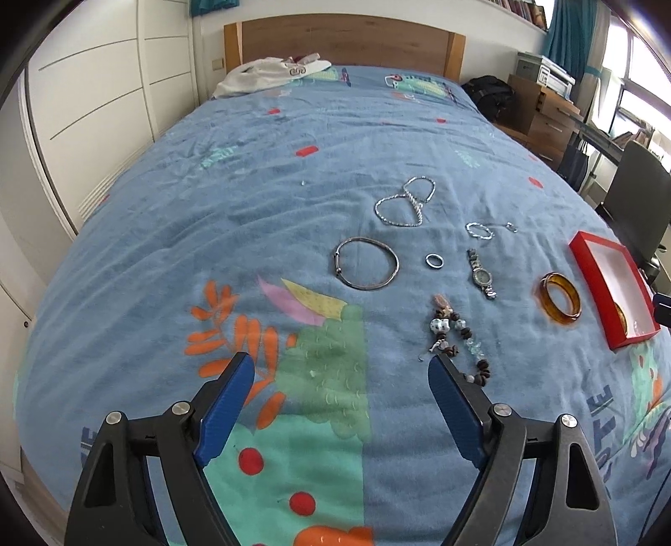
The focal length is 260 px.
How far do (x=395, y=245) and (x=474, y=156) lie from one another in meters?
0.43

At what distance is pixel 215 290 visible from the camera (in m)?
0.24

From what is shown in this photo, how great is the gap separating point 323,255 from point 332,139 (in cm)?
33.5

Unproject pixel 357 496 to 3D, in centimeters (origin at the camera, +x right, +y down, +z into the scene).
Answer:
(1.2, 15.2, 14.1)

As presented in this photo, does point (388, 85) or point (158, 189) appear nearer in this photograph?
point (158, 189)

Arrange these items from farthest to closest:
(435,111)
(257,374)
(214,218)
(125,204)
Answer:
(435,111) → (125,204) → (214,218) → (257,374)

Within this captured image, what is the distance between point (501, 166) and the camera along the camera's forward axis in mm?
495

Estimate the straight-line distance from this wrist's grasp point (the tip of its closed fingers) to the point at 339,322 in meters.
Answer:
0.10

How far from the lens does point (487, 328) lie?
0.750ft

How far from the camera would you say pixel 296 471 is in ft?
0.50

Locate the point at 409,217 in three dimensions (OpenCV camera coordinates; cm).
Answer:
(8.7, -8.8, 31.5)

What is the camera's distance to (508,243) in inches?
11.83

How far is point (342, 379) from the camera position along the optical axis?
198 mm

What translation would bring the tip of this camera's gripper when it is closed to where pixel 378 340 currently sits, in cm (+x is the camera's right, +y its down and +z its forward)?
(3.3, 1.2, 8.8)

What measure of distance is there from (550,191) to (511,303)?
1.548ft

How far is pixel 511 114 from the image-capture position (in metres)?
1.28

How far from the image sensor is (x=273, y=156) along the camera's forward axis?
41.6 cm

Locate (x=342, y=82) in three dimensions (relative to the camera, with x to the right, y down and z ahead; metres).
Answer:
(0.005, -0.991, 0.973)

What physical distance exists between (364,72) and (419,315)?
1386 millimetres

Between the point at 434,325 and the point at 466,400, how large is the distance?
0.519 ft

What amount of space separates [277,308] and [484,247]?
0.26 metres

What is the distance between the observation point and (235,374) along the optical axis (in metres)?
0.09

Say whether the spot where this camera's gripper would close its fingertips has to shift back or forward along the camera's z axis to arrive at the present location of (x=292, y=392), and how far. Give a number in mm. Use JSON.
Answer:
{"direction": "forward", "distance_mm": 58}

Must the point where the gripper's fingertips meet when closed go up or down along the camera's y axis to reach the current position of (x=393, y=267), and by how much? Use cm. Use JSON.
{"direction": "up", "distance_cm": 5.4}

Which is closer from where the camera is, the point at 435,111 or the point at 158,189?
the point at 158,189

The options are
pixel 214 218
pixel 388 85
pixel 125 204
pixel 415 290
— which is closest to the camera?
pixel 415 290

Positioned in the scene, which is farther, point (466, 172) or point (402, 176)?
point (466, 172)
